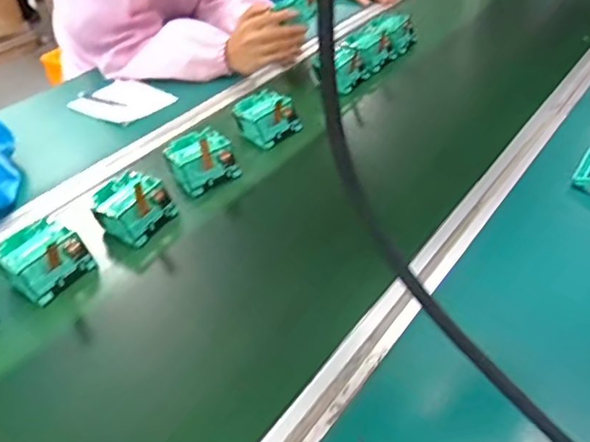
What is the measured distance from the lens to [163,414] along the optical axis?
2.384ft

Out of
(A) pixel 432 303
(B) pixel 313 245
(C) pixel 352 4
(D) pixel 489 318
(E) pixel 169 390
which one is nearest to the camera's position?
(A) pixel 432 303

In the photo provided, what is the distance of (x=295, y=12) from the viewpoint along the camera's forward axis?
83.5 centimetres

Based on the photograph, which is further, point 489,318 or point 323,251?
point 489,318

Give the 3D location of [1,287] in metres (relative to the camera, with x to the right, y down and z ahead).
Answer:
(-0.297, 0.067, 0.552)

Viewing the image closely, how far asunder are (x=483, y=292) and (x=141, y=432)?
1.901 feet

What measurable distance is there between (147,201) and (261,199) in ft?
0.65

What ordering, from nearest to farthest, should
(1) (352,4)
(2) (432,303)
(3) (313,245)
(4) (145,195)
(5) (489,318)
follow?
(2) (432,303)
(4) (145,195)
(3) (313,245)
(5) (489,318)
(1) (352,4)

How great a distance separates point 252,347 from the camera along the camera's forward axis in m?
0.80

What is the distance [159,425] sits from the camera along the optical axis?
71.9 centimetres

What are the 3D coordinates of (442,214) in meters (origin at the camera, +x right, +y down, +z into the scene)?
(0.239, -0.011, 0.885)

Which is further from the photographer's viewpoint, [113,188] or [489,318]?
[489,318]

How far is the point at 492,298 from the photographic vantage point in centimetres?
92.5

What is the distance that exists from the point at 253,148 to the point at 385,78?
289mm

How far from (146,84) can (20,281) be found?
1.551ft

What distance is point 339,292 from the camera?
2.752ft

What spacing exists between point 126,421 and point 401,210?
49.2 cm

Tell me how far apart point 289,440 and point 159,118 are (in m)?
0.62

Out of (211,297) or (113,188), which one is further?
(211,297)

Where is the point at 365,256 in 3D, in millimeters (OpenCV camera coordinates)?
(107, 54, 827)

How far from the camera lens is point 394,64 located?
0.94 metres

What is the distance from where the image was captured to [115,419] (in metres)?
0.69

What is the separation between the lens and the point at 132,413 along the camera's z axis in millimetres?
703
